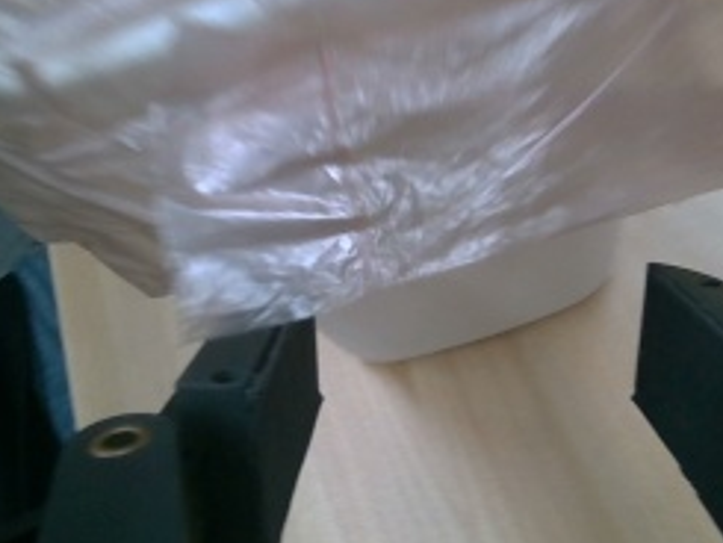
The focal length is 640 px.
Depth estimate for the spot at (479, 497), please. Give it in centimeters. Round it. Roughly 20 cm.
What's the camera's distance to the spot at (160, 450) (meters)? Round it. That's 0.07 m.
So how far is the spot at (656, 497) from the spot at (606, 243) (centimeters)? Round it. Roughly 8 cm.
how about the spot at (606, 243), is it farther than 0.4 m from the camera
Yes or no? No.
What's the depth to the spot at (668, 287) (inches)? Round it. It's roughly 4 in from the lens.
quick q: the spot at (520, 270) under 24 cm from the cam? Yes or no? Yes.
